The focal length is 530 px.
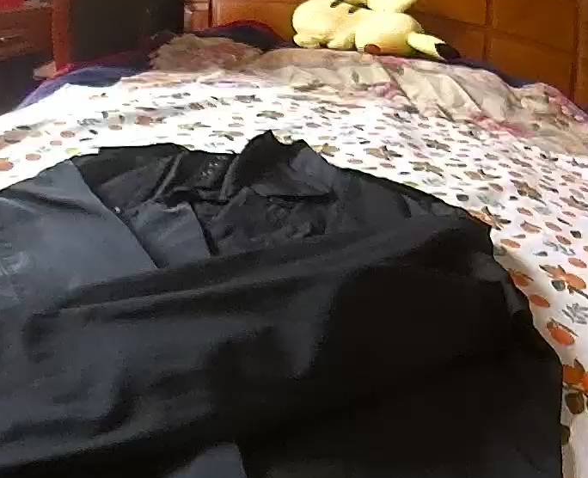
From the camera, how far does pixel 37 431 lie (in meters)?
0.17

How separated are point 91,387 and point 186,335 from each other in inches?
1.77

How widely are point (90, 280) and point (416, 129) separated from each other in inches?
27.82

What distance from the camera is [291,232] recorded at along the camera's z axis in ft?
1.37

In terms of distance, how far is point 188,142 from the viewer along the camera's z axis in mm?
692

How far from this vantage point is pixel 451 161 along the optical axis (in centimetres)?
73.8

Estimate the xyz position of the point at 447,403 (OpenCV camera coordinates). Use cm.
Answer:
(7.7, 7.5, 24.2)

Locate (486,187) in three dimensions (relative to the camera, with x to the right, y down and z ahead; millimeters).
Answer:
(238, -74, 625)

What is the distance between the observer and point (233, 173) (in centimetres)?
51.6

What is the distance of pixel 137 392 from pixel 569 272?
41.2cm

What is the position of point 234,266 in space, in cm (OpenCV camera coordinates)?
(-3.4, 1.6, 30.4)

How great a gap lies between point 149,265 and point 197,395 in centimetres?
15.2

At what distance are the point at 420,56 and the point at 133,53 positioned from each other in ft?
2.75

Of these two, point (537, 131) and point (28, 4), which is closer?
point (537, 131)

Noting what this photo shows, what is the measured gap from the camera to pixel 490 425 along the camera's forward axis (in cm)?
23.4

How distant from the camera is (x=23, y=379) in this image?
0.19 meters

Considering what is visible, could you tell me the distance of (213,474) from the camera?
0.528 feet

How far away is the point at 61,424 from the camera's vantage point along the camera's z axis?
16.9 centimetres

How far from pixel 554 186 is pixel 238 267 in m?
0.59

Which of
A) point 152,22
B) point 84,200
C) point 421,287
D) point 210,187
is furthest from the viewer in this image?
point 152,22

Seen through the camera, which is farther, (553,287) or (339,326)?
(553,287)

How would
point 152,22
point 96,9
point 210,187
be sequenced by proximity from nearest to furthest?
point 210,187 → point 96,9 → point 152,22

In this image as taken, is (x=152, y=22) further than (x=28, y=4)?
No
